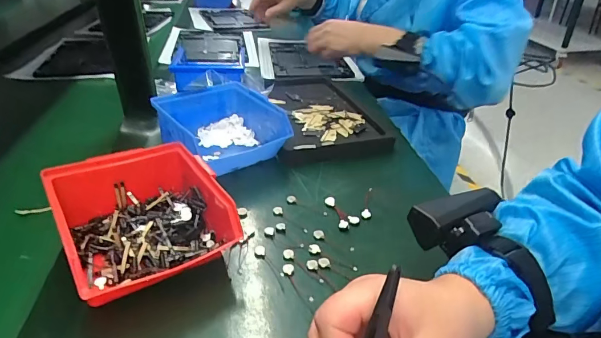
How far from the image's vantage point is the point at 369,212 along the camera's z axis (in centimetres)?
40.8

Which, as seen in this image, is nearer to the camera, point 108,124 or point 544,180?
point 544,180

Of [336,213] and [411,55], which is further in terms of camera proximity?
[411,55]

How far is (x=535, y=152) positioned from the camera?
82.84 inches

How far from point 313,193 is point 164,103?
0.21 metres

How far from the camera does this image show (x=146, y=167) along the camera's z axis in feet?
1.22

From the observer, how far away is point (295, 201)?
1.385 ft

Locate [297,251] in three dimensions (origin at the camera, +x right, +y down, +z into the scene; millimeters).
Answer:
(-2, 74, 359)

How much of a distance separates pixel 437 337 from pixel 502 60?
1.515ft

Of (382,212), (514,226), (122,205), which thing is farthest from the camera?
(382,212)

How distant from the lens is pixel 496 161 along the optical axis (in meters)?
1.58

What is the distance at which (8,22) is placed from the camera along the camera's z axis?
4.483 feet

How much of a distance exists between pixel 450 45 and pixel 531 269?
0.39 m

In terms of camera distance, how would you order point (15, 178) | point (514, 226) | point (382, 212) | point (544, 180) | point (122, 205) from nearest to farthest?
point (514, 226), point (544, 180), point (122, 205), point (382, 212), point (15, 178)

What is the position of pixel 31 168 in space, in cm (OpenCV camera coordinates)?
(-53.2, -0.1, 78.4)

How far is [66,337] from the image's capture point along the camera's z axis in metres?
0.28

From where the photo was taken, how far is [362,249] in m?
0.36

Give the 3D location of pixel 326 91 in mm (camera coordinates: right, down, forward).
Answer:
(43, -128, 653)

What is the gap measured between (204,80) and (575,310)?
0.47 m

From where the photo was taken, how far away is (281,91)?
646 mm

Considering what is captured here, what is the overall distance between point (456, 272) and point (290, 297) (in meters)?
0.13

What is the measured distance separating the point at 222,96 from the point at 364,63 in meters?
0.38

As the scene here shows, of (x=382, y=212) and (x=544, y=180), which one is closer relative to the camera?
(x=544, y=180)
